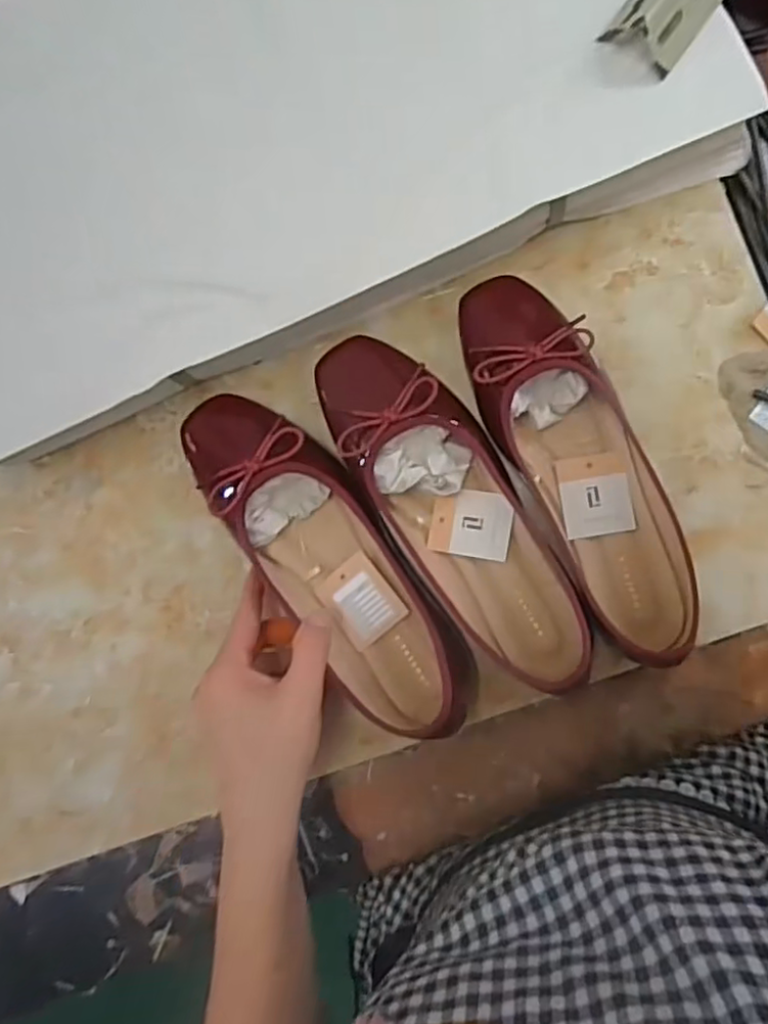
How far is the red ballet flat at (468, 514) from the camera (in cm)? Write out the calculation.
Edge pixels: (345, 339), (571, 689)
True size ≈ 25.3 cm
Apparent size = √((571 − 345)² + (689 − 339)²) = 417 px
Focal length ≈ 670 px
Distance from the camera = focal length × true size / apparent size = 670 × 25.3 / 417 = 40.6 cm
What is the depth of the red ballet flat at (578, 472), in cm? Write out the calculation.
Edge pixels: (492, 277), (674, 666)
True size ≈ 26.1 cm
Apparent size = √((674 − 492)² + (666 − 277)²) = 429 px
Distance from the camera = focal length × true size / apparent size = 670 × 26.1 / 429 = 40.8 cm
